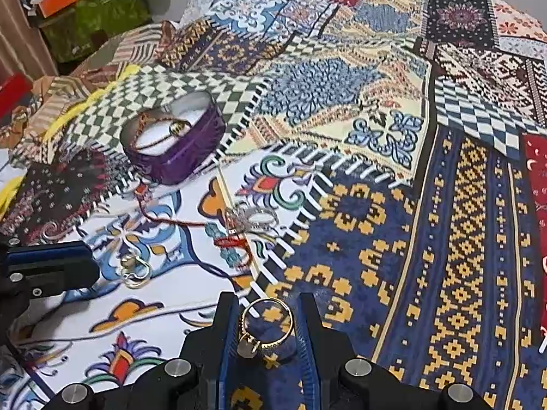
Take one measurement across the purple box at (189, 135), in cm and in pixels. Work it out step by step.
Real span ≈ 9.5 cm
Edge pixels: (129, 160), (224, 121)
Apparent span = sqrt((224 - 129)^2 + (160 - 121)^2) = 103 px
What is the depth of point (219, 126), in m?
0.31
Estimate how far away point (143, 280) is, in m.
0.18
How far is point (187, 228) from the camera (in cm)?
20.3
